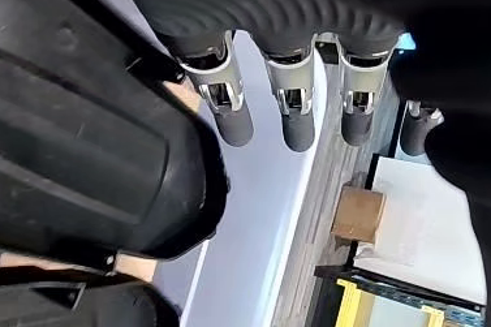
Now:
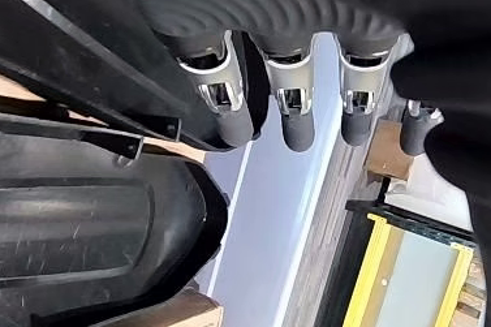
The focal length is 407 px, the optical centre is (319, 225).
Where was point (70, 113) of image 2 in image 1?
[2, 259]
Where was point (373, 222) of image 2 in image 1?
[342, 288]
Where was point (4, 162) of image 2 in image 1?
out of view
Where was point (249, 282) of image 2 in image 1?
out of view
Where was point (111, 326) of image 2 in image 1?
out of view
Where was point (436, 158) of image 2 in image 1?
on the gripper
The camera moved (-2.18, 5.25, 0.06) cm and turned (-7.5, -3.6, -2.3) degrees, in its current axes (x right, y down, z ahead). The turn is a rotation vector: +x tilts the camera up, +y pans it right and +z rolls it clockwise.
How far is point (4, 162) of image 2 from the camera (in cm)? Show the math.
Same point in image 1: out of view, so can't triangulate
Depth ≈ 25.3 cm
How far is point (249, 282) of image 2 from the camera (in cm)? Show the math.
Same point in image 1: out of view, so can't triangulate
Depth ≈ 44.0 cm
